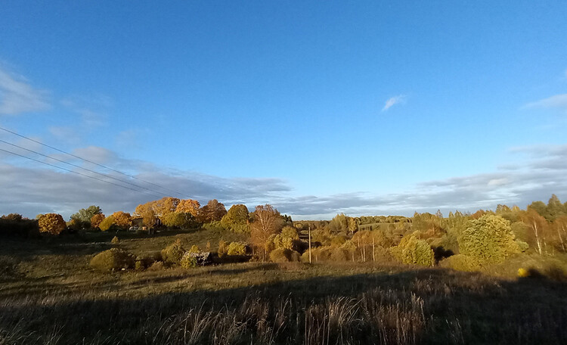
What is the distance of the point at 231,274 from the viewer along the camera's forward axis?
2906cm

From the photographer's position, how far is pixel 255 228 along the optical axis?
57688 mm

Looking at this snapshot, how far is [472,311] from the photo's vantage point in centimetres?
1216

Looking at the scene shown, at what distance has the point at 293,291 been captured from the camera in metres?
15.7

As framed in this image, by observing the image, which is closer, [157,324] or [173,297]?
[157,324]

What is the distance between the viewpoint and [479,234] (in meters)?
34.5

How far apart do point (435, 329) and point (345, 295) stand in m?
5.93

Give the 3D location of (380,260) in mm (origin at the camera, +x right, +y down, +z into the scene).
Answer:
(18320, 16609, 51188)

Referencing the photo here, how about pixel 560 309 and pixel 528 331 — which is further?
pixel 560 309

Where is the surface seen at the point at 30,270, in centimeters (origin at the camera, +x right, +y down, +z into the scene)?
(-3232, 1251, 3469)

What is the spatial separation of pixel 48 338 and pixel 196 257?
35.6 m

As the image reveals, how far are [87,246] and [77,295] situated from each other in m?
47.9

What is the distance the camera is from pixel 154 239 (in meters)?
63.1

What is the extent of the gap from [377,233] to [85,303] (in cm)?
6261

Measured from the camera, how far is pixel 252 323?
8.36 metres

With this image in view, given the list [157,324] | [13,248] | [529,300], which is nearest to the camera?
[157,324]

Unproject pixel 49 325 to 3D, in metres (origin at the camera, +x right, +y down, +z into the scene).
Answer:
(-6.11, 4.00, 7.09)

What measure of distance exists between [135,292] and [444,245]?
53.1 metres

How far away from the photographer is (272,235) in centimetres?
5559

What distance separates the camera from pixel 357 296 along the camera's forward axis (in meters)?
13.8

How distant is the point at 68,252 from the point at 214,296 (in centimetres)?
4651

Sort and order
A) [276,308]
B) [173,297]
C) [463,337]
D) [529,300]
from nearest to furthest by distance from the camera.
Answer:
[463,337], [276,308], [173,297], [529,300]

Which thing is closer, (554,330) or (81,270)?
(554,330)
